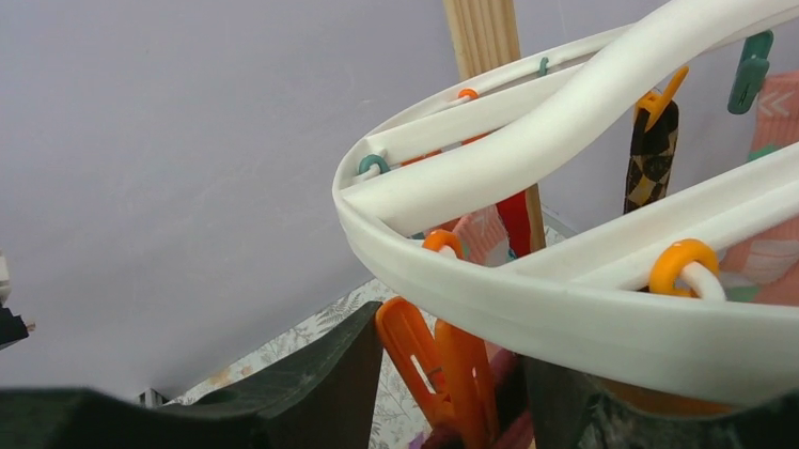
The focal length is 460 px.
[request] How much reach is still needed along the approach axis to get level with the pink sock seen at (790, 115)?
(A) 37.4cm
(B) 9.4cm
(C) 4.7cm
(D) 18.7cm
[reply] D
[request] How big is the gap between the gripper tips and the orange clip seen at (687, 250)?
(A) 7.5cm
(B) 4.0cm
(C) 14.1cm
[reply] A
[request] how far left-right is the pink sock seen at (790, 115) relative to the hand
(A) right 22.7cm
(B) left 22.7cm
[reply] A
